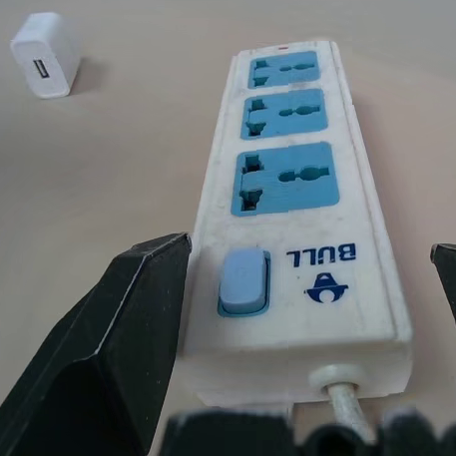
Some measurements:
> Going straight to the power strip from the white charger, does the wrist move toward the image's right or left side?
Right
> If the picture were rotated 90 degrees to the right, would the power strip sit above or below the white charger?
Below
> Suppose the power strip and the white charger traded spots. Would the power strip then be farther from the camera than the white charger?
Yes
